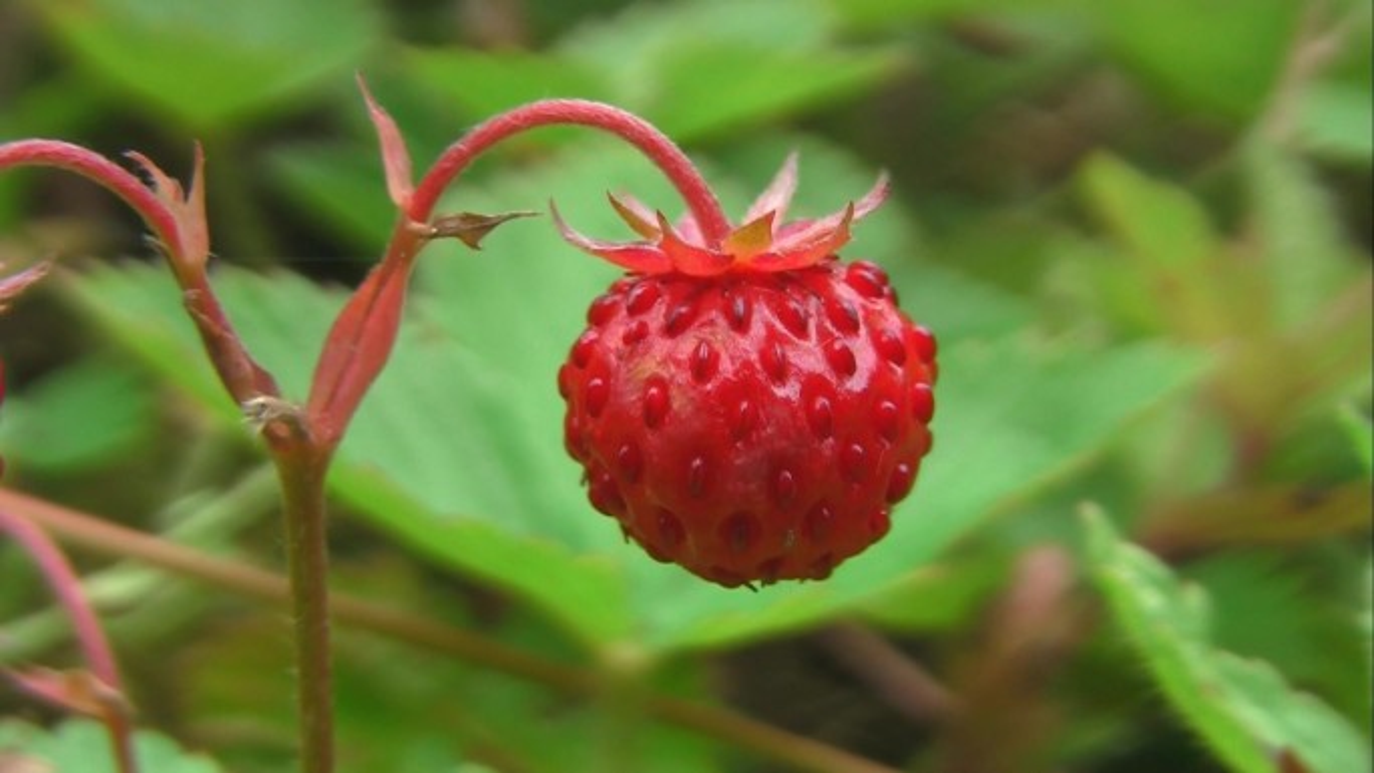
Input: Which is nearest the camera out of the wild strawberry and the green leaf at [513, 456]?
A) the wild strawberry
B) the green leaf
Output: A
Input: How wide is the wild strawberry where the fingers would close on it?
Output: 1.2 cm.
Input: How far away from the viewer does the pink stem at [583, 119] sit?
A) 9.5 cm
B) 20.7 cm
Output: A
